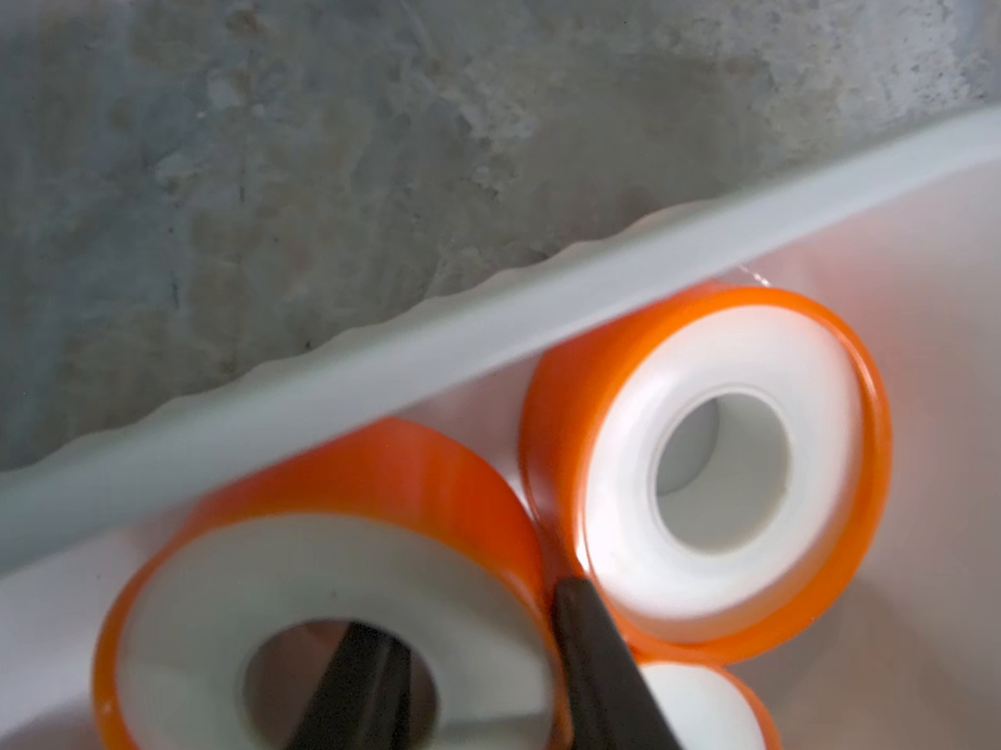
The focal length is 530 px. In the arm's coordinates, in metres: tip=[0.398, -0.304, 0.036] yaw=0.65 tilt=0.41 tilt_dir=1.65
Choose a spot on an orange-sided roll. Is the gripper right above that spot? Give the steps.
Orange-sided roll: pixel (644, 507)
Going straight down, the gripper lands at: (480, 597)
Error right in the image ≈ 0.031 m
Error up in the image ≈ 0.013 m
Image right, in the arm's axes = (cos(yaw), sin(yaw)) = (cos(0.65), sin(0.65)) = (0.796, 0.605)
Image up, in the arm's axes = (-sin(yaw), cos(yaw)) = (-0.605, 0.796)
Move = error right × image right + error up × image up = 0.031 × (0.796, 0.605) + 0.013 × (-0.605, 0.796) = (0.017, 0.029) m
New position = tip + move = (0.398, -0.304) + (0.017, 0.029) = (0.415, -0.275) m
Distance to move = √(0.017² + 0.029²) = 0.034 m
Lined up (within 0.02 m)? 0.034 ≥ 0.02, so no
